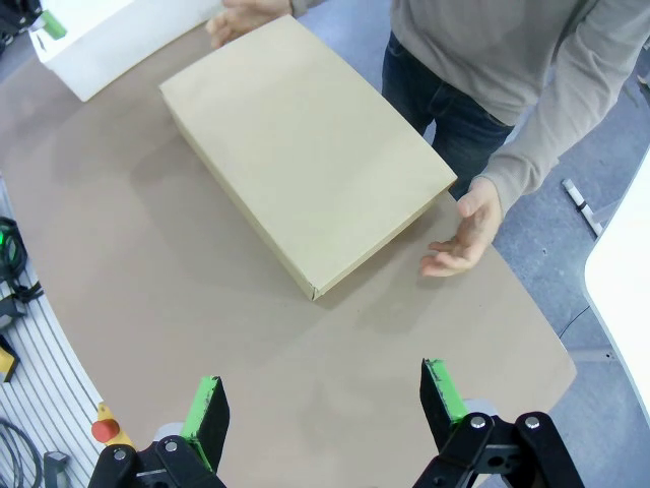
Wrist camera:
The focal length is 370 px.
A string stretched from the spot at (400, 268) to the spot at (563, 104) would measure 13 inches.
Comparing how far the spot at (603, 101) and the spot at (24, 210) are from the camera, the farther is the spot at (24, 210).
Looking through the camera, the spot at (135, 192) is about 20 inches away.
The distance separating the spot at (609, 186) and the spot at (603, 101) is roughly 70 inches.
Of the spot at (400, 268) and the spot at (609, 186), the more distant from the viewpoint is the spot at (609, 186).
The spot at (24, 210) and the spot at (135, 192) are 9 inches apart.
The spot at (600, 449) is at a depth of 50 inches.
